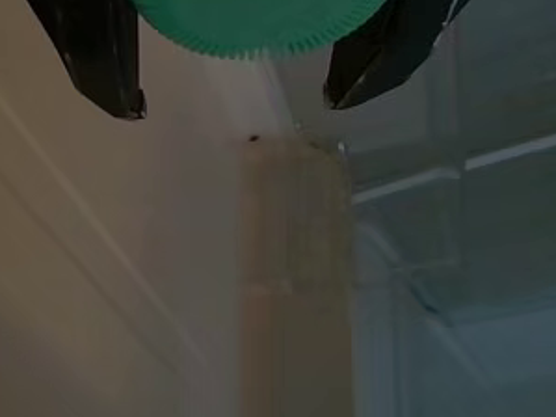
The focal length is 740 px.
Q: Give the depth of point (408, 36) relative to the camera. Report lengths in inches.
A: Roughly 3.4 in
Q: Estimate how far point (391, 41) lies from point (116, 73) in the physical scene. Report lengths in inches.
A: Roughly 1.3 in
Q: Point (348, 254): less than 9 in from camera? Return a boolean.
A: False
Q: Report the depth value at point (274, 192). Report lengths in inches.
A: Roughly 17.5 in
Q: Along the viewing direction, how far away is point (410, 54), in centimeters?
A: Roughly 9.0 cm
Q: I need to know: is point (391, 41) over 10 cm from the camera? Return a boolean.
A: False
